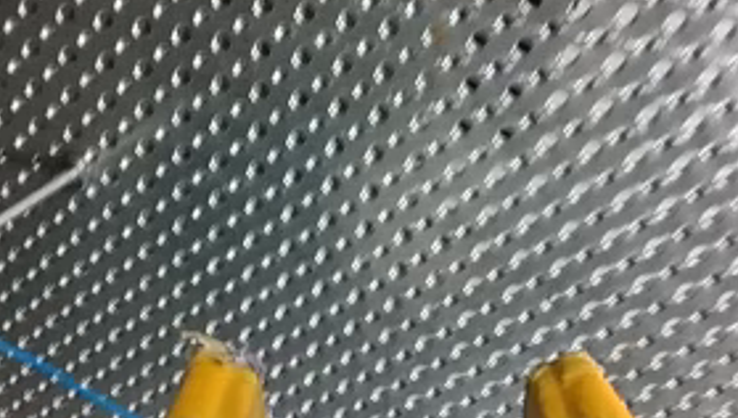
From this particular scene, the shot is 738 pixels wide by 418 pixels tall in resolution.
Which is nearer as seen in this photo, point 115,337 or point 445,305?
point 445,305

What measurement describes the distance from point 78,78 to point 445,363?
0.792 feet

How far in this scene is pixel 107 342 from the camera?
47.4 centimetres

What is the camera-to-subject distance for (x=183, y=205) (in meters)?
0.425

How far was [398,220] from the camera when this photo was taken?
402mm

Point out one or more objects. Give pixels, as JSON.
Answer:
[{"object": "cable", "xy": [30, 358]}]

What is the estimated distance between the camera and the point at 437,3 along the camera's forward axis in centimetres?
35.7

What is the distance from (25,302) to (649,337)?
1.163 ft

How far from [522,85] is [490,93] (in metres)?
0.015

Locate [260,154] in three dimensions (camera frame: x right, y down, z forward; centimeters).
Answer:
(-5.5, -2.7, 40.4)

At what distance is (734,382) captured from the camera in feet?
1.298

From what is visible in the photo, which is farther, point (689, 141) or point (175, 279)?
point (175, 279)

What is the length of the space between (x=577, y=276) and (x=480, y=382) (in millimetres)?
83

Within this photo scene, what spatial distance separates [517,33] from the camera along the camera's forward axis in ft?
1.160

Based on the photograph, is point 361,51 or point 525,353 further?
point 525,353

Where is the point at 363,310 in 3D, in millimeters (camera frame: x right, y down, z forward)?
(-3, 55, 426)

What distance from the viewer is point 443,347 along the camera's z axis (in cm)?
42.5

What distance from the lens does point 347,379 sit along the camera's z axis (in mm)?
447
